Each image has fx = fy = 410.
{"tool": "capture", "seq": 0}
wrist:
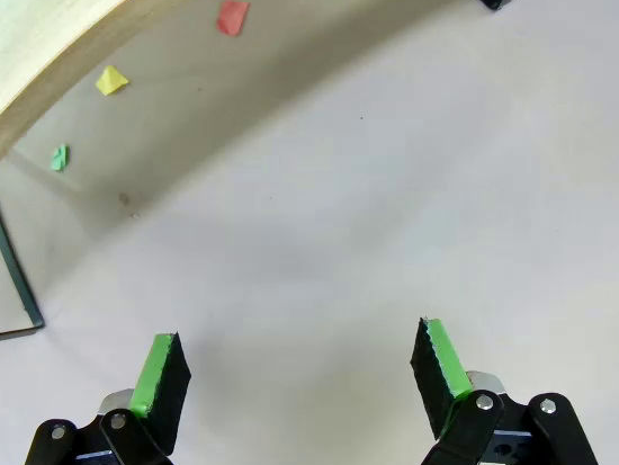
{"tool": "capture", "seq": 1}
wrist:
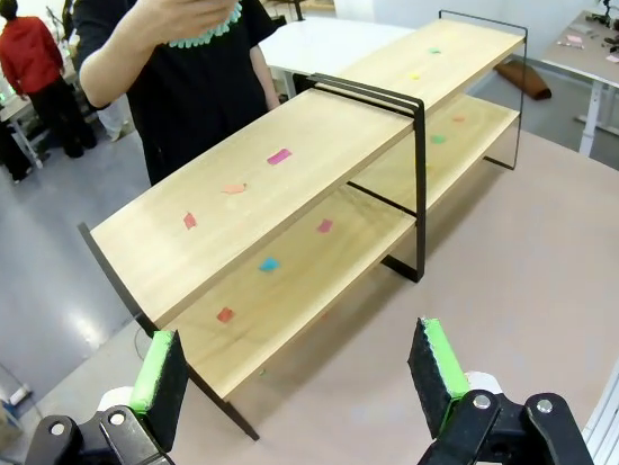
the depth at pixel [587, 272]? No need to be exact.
approx. 663 mm
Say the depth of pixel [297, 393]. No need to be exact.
approx. 624 mm
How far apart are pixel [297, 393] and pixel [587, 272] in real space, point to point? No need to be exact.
approx. 589 mm
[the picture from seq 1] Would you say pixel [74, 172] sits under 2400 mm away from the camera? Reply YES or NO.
NO
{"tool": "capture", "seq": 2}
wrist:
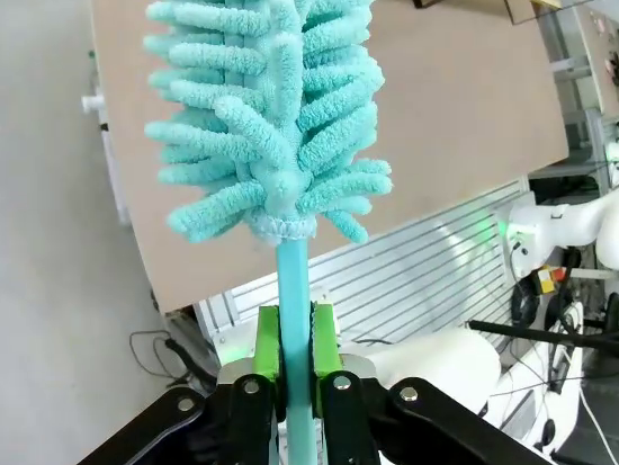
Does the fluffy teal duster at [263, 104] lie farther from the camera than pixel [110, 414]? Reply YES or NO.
NO
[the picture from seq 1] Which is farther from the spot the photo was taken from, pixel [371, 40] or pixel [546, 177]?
pixel [371, 40]
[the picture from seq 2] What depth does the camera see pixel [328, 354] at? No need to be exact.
approx. 123 mm
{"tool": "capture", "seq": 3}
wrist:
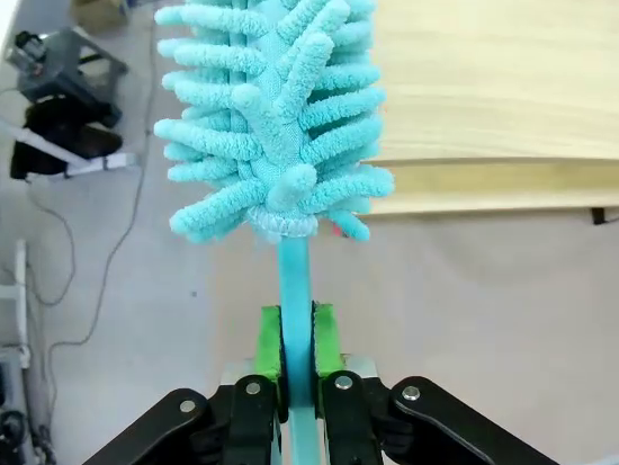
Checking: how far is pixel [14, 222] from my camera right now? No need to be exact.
approx. 1611 mm
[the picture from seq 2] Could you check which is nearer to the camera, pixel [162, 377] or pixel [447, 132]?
pixel [447, 132]
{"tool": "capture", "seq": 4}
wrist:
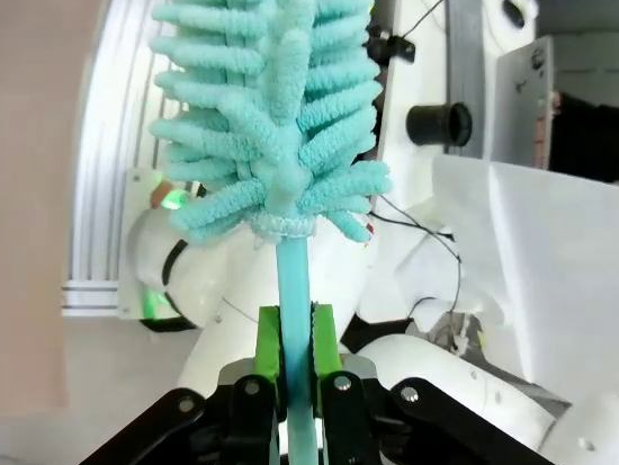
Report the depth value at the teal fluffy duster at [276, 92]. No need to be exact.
approx. 96 mm
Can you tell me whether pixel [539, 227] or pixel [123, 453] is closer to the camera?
pixel [123, 453]
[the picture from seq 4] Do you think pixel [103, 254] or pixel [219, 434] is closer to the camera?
pixel [219, 434]
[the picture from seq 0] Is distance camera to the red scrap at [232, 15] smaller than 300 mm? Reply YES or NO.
YES
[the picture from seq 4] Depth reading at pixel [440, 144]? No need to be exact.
approx. 741 mm
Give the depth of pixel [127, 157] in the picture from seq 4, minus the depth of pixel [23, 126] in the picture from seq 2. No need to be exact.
-478 mm
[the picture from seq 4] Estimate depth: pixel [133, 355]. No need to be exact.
approx. 1327 mm
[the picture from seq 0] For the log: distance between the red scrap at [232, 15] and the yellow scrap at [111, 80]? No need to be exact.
approx. 97 mm
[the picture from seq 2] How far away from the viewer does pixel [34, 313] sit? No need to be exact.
approx. 1069 mm
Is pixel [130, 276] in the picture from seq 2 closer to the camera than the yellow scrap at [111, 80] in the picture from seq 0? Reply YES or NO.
NO
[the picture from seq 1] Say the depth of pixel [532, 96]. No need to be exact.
approx. 2611 mm
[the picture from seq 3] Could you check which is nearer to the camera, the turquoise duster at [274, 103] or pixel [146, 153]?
the turquoise duster at [274, 103]
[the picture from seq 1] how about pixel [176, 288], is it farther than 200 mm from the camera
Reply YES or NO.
YES
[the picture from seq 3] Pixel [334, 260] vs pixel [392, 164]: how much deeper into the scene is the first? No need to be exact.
approx. 328 mm
